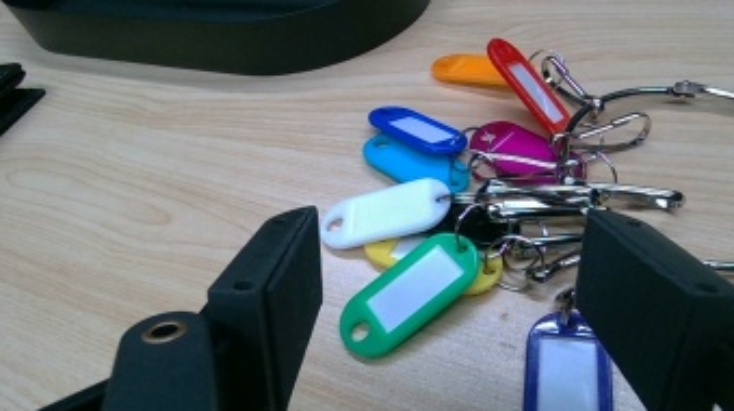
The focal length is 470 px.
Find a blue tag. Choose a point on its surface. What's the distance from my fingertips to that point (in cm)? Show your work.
Where the fingertips would meet: pixel (447, 252), depth ≈ 11.2 cm
Blue tag: pixel (564, 396), depth ≈ 11.7 cm
Forward = object depth - fingertip depth = 11.7 - 11.2 = 0.5 cm
Right of the fingertips ≈ 3.0 cm
Down from the fingertips ≈ 3.7 cm
Straight-line distance = √(forward² + right² + down²) = √(0.5² + 3.0² + 3.7²) = 4.8 cm
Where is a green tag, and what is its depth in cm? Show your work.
Position in the image: (408, 295)
Edges: (346, 344), (473, 243)
Size in the image = √((473 - 346)² + (344 - 243)²) = 162 px
Physical size ≈ 4.8 cm
Depth = focal length · physical size / size in the image = 470 · 4.8 / 162 = 13.9 cm
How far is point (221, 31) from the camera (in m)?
0.225
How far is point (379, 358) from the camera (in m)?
0.134
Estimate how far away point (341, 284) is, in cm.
15.2
